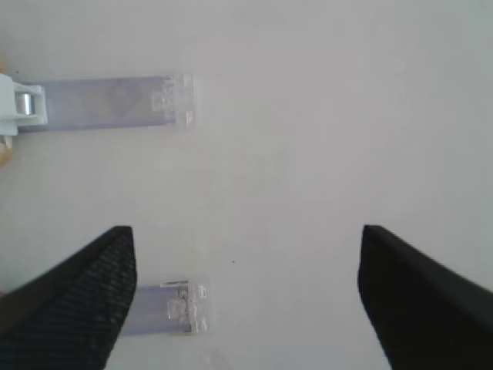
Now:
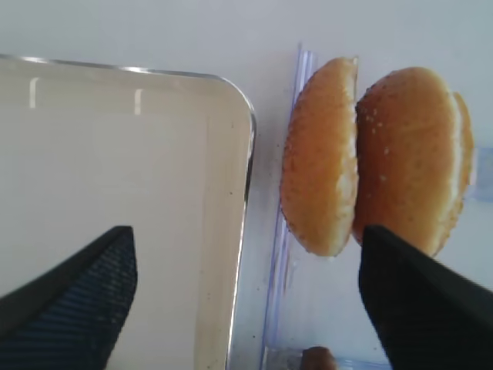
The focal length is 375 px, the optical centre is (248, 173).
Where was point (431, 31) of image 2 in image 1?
out of view
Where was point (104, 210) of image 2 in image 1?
out of view
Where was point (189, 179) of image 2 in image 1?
out of view
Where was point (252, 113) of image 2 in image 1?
out of view
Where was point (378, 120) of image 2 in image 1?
out of view
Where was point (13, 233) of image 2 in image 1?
out of view
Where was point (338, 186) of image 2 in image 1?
out of view
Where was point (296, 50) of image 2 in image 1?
out of view
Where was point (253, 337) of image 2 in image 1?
out of view
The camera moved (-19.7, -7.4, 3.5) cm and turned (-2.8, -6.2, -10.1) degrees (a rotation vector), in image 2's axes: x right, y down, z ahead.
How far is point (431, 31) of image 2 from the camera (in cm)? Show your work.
In image 1: out of view, so can't triangulate
Depth: about 22.6 cm
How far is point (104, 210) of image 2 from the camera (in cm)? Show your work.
In image 1: out of view, so can't triangulate
Depth: about 25.2 cm
